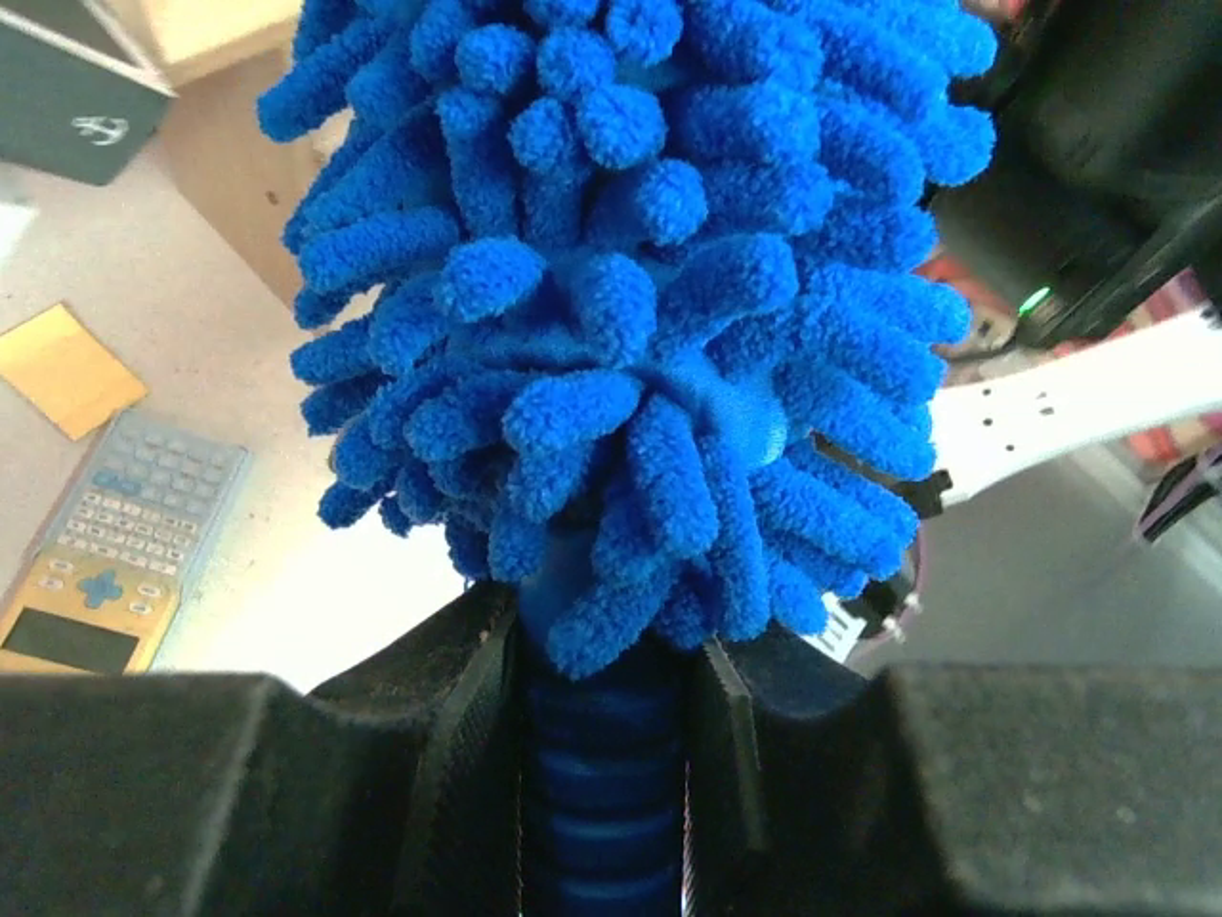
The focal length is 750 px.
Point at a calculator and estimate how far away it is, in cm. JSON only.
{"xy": [128, 539], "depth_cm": 41.8}
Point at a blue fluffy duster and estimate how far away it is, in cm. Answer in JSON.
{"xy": [638, 230], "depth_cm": 8.8}
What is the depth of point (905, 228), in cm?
9.0
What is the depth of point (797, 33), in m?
0.086
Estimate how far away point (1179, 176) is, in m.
0.154
